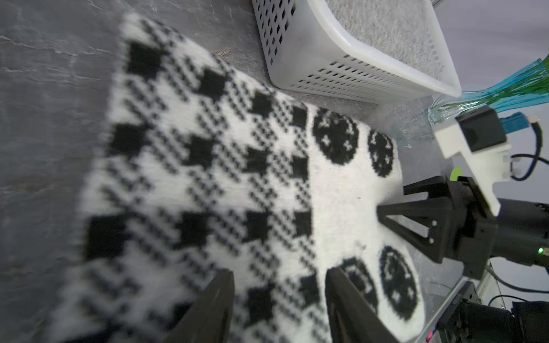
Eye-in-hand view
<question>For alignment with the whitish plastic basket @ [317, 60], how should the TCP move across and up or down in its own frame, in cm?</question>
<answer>Right 3.5 cm, up 9.1 cm.</answer>
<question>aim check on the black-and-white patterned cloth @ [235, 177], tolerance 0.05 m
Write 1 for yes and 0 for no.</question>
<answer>1</answer>
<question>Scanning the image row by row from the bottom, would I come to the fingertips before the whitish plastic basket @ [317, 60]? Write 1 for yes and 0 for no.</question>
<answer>1.</answer>
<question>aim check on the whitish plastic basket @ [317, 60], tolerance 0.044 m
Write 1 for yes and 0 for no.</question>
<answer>0</answer>
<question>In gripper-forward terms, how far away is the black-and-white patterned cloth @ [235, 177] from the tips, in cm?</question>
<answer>Approx. 7.5 cm.</answer>
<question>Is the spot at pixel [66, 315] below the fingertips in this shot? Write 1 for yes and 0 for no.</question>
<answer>1.</answer>
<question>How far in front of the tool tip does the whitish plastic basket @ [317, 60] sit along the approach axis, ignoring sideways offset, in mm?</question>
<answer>Approx. 118 mm.</answer>
